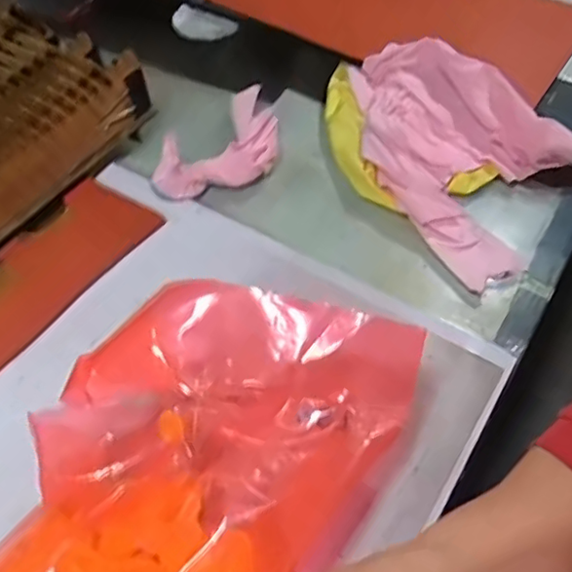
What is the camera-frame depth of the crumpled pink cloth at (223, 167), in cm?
56.4
